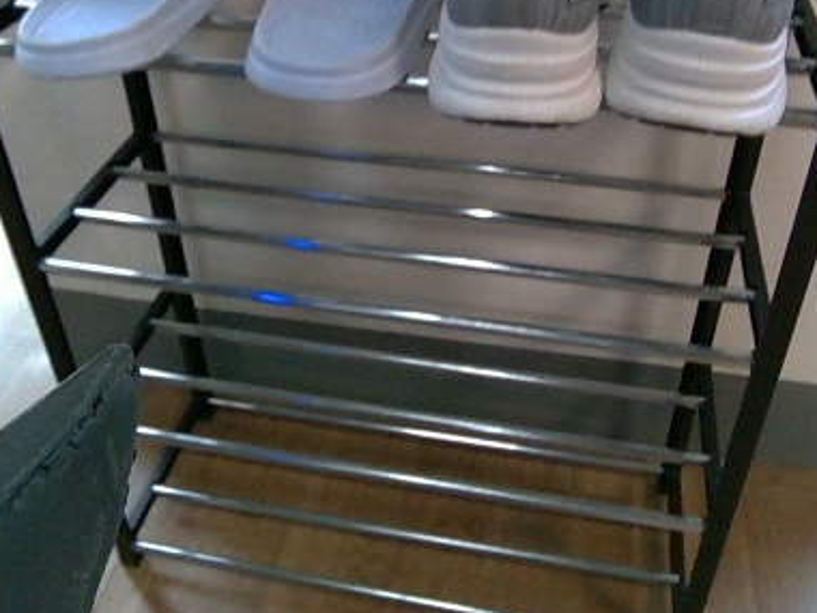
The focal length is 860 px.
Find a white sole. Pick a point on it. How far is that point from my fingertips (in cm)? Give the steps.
Where the fingertips would meet: at (490, 376), depth ≈ 10.0 cm
White sole: at (521, 76), depth ≈ 37.6 cm
Forward = object depth - fingertip depth = 37.6 - 10.0 = 27.6 cm
Right of the fingertips ≈ 3.5 cm
Down from the fingertips ≈ -7.0 cm
Total distance = √(forward² + right² + down²) = √(27.6² + 3.5² + (-7.0)²) = 28.7 cm
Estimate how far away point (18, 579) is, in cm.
7.4
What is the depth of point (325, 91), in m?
0.41
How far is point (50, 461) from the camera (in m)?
0.08
